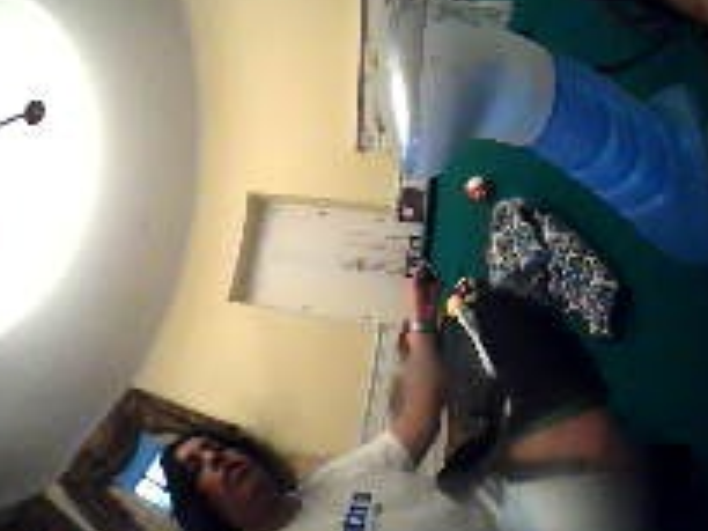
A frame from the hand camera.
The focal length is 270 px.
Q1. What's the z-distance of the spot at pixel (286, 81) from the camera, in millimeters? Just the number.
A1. 2683

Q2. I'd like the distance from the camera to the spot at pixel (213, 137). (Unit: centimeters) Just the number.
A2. 312.8

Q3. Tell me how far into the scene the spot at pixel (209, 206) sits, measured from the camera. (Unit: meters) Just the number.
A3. 3.545

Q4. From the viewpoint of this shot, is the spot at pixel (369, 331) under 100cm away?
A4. no

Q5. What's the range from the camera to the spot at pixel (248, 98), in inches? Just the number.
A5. 111.5

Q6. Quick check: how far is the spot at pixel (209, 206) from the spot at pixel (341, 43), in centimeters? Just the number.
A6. 277.4

